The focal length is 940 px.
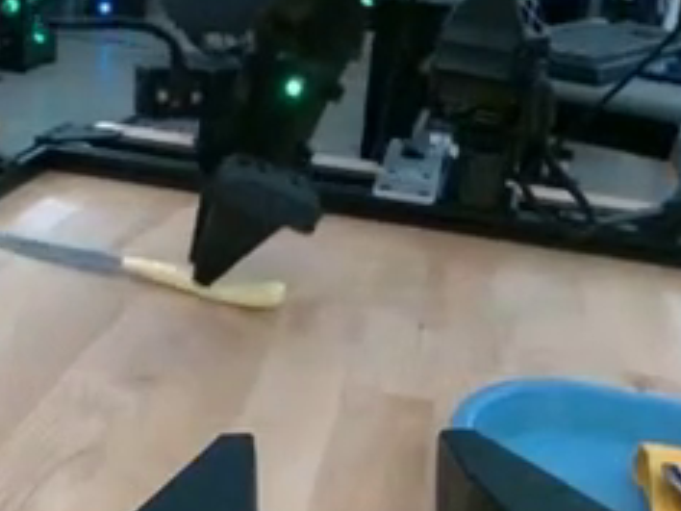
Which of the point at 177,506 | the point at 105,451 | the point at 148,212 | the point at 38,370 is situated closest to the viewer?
the point at 177,506

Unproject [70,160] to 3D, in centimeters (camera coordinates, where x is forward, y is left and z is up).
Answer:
(80.3, 23.7, 8.3)

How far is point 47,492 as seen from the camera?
38.7 cm

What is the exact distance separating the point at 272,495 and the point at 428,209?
40.6 centimetres

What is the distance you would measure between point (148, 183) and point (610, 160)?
0.575m

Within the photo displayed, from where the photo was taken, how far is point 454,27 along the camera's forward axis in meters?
0.719

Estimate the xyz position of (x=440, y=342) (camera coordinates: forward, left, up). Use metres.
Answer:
(0.579, -0.059, -0.053)

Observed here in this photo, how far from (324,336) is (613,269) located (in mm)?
281

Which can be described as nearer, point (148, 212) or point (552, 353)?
point (552, 353)

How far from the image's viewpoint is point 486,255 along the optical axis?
731 mm

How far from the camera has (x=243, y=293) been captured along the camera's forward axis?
0.587 m

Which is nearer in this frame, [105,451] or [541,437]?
[105,451]

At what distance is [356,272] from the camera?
666mm

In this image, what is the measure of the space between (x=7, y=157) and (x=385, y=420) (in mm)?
438

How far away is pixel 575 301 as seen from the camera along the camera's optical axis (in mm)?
669

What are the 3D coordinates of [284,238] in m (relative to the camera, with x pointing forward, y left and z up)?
(0.714, 0.044, 0.013)

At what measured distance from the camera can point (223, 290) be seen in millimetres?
589

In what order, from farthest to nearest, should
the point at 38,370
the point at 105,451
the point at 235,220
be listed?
the point at 235,220, the point at 38,370, the point at 105,451

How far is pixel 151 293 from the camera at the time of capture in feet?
1.935

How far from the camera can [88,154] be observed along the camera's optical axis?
80.3cm

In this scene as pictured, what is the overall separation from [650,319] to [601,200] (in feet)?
0.681

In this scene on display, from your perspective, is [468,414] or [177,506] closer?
[177,506]

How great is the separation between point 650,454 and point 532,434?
0.186 feet
